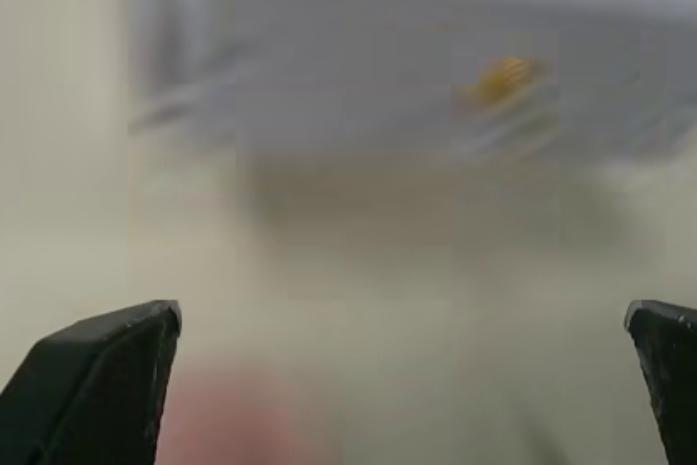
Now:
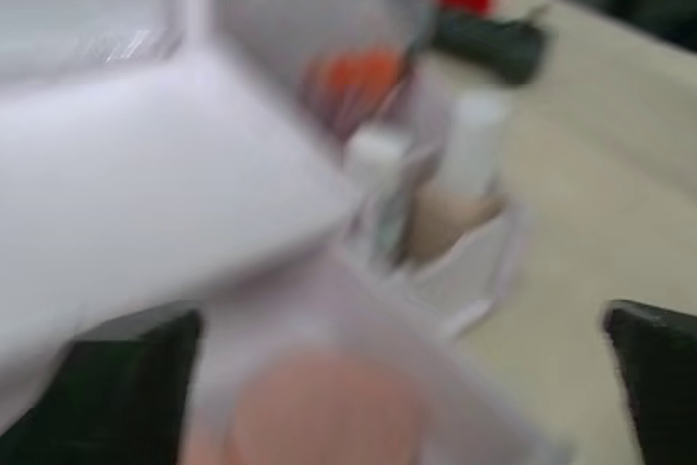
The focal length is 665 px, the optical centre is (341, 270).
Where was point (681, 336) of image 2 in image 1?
on the gripper
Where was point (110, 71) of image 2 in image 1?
out of view
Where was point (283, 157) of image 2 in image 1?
out of view
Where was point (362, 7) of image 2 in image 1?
out of view
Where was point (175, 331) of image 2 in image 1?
on the gripper
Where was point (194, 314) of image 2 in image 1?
on the gripper
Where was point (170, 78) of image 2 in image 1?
out of view
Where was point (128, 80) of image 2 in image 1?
out of view
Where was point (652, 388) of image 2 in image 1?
on the gripper
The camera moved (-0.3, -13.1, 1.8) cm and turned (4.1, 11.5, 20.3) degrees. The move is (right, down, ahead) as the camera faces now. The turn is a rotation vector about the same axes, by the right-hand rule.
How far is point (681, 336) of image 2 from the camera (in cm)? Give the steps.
In image 1: it moves with the camera, so can't triangulate
Depth by eye: about 8.0 cm
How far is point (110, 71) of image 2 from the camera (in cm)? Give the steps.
In image 1: out of view, so can't triangulate
Depth by eye: about 27.2 cm
